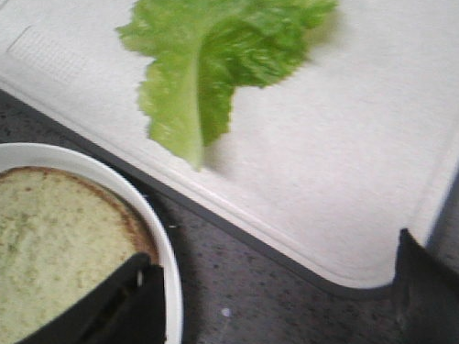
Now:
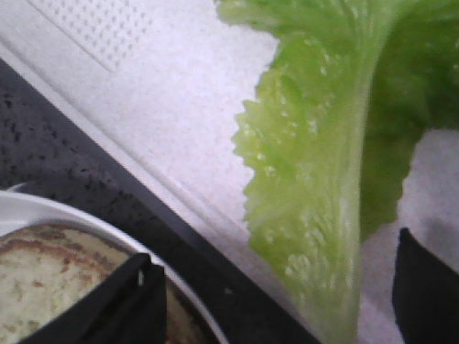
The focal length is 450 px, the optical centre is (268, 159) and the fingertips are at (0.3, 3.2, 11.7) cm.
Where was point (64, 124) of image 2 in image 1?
[39, 117]
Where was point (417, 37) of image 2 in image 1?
[219, 44]
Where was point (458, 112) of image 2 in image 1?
[248, 77]
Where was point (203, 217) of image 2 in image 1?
[124, 151]
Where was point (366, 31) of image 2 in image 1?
[192, 42]
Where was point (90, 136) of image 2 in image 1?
[55, 119]
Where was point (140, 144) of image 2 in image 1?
[85, 119]
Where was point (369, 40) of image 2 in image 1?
[194, 45]
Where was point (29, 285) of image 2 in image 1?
[22, 191]
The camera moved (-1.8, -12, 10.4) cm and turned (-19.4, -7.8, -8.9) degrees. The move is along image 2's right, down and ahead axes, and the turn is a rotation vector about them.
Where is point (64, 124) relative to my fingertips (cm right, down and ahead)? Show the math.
In image 1: (39, 117)
Lens distortion: small
With the camera's turn undone = (39, 117) rotated by (19.4, 7.8, 8.9) degrees = (114, -74)
Parallax in y = -74 - 124 = -198 px
Pixels from centre = -74 - 159 = -233 px
Depth = (focal length × move down - pixels from centre × move ahead) / parallax = (450 × (-12) - (-233) × 10.4) / (-198) = (-5400 - (-2423.2)) / (-198) = -2976.8 / (-198) = 15.0 cm
Right of the camera = (x - centre x) × depth / focal length = (64 - 268) × 15.0 / 450 = -6.8 cm
Down from the camera = (y - centre y) × depth / focal length = (124 - 159) × 15.0 / 450 = -1.2 cm
Offset = (right, down, depth) - fingertips = (-6.8, -1.2, 15.0) - (0.3, 3.2, 11.7) = (-7.1, -4.4, 3.3) cm
Is that point where the fingertips would close? no
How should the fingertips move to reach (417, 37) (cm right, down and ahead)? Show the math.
In image 1: (219, 44)
Lens distortion: small
With the camera's turn undone = (219, 44) rotated by (19.4, 7.8, 8.9) degrees = (312, -143)
Parallax in y = -143 - 37 = -180 px
Pixels from centre = -143 - 159 = -302 px
Depth = (focal length × move down - pixels from centre × move ahead) / parallax = (450 × (-12) - (-302) × 10.4) / (-180) = (-5400 - (-3140.8)) / (-180) = -2259.2 / (-180) = 12.6 cm
Right of the camera = (x - centre x) × depth / focal length = (417 - 268) × 12.6 / 450 = 4.2 cm
Down from the camera = (y - centre y) × depth / focal length = (37 - 159) × 12.6 / 450 = -3.4 cm
Offset = (right, down, depth) - fingertips = (4.2, -3.4, 12.6) - (0.3, 3.2, 11.7) = (3.9, -6.6, 0.9) cm
Is that point where the fingertips would close? no
